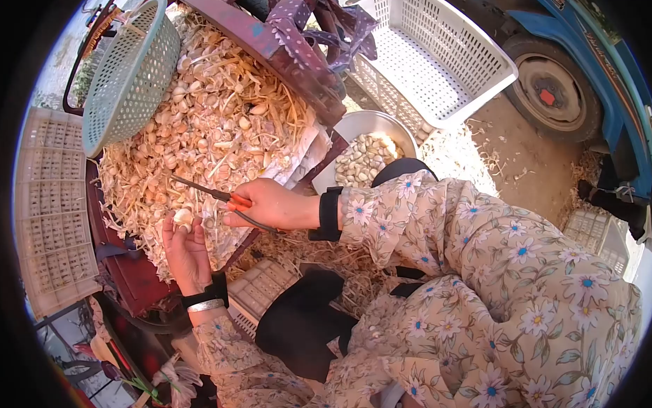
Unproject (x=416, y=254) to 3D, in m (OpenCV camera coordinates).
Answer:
(0.104, 0.058, 0.228)

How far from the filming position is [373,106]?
2.382 feet

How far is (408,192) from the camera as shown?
0.22 meters

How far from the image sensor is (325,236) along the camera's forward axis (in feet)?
0.89

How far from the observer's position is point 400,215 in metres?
0.22

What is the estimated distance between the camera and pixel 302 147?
33.2 cm

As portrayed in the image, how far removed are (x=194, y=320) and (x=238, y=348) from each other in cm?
8.1

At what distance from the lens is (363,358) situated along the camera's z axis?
201mm

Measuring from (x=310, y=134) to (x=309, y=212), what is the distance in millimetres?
130

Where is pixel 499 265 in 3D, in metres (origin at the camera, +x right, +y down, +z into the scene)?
(0.133, 0.047, 0.121)

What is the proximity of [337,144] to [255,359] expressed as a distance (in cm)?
37.7

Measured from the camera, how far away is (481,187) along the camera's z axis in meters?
0.63

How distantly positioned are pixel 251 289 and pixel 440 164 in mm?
724

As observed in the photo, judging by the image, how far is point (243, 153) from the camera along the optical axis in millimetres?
375

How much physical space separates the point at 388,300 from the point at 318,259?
0.45 m

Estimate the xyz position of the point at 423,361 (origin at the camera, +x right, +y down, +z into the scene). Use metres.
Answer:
(0.070, 0.116, 0.114)

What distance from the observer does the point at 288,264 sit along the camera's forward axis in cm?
75.9

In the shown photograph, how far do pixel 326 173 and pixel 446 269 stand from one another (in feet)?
1.65
